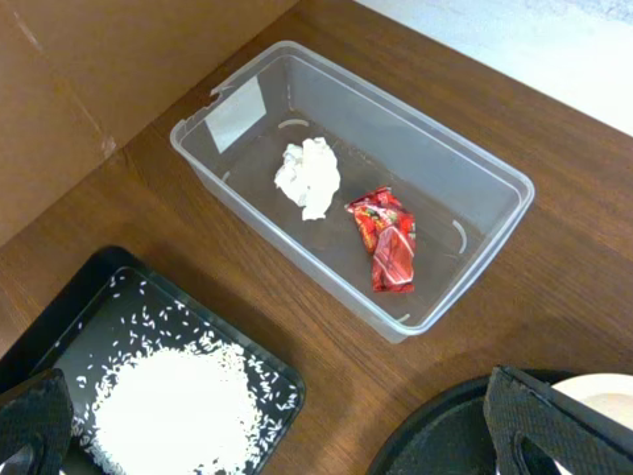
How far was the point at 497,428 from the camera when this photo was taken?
9.3cm

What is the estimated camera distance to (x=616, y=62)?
0.491m

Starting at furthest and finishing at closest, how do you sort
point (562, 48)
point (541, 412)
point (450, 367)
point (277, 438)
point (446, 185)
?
point (562, 48) → point (446, 185) → point (450, 367) → point (277, 438) → point (541, 412)

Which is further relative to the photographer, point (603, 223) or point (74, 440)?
point (603, 223)

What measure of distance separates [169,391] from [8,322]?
0.211 meters

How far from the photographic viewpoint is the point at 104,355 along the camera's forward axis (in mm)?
430

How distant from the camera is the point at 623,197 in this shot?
503 millimetres

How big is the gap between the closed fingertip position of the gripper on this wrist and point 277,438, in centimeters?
33.3

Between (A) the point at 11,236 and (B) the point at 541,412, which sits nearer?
(B) the point at 541,412

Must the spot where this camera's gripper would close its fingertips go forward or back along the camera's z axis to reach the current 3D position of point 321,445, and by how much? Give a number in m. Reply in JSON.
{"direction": "forward", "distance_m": 0.299}

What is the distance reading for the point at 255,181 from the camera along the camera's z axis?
0.519 meters

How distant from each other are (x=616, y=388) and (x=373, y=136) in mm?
329

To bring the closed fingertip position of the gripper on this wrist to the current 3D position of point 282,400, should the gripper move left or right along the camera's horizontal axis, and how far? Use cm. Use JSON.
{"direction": "left", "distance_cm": 2.4}

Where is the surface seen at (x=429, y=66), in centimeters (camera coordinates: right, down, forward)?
(15.3, -23.4, 59.7)

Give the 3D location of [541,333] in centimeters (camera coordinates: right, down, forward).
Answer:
(21.9, 9.4, 43.5)

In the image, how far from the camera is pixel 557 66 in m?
0.538

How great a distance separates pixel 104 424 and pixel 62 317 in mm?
120

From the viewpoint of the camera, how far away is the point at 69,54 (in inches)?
16.56

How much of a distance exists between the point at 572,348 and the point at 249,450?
322mm

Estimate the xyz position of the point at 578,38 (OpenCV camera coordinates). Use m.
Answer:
(0.292, -0.222, 0.499)

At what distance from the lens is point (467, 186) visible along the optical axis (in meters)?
0.452

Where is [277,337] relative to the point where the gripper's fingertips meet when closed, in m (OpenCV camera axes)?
(-0.032, 0.068, 0.343)

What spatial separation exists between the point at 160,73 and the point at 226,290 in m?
0.294

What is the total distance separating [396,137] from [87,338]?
1.307 ft

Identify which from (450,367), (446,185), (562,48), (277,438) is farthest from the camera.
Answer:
(562,48)

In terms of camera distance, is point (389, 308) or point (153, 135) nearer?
point (389, 308)

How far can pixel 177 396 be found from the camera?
411mm
